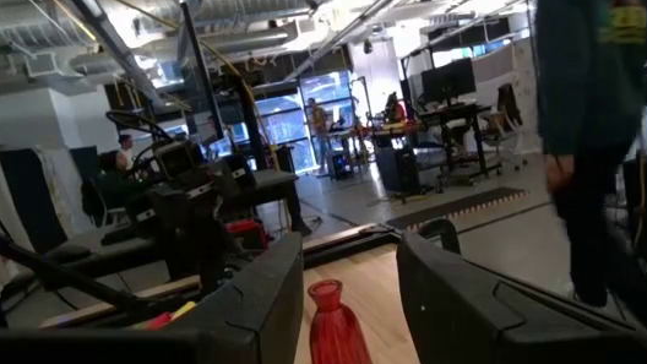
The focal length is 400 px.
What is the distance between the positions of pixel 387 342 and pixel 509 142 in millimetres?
5209

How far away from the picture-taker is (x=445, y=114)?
4.676 m

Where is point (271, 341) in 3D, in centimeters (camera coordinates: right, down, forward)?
(-0.9, 2.7, 6.7)

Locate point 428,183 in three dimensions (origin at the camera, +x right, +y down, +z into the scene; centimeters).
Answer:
(129.1, 1.4, 492.7)

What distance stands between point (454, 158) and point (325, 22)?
8.565ft

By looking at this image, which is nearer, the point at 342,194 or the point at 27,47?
the point at 27,47

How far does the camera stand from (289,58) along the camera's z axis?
18.773 ft

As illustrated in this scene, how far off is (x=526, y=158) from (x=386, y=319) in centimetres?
536.1

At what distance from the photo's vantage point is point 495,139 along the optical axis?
5.002 metres

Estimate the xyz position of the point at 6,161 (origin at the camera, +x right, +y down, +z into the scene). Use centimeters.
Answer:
(-368.4, -24.4, 449.6)

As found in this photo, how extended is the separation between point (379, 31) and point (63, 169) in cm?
460.0

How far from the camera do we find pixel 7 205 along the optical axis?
173.24 inches

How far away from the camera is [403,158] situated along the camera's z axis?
4848 mm

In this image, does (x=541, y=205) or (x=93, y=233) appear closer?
(x=93, y=233)

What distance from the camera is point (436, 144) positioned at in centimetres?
514.7

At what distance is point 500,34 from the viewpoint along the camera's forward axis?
5.726 meters

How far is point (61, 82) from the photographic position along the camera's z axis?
200.48 inches

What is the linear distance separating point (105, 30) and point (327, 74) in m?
2.926

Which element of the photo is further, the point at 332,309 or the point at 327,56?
the point at 327,56

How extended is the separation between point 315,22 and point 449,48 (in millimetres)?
1934

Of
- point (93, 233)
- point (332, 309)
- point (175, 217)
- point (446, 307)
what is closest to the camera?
point (446, 307)

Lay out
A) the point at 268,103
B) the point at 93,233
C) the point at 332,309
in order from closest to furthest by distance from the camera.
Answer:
the point at 332,309 < the point at 93,233 < the point at 268,103

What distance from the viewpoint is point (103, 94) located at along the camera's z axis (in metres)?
5.286
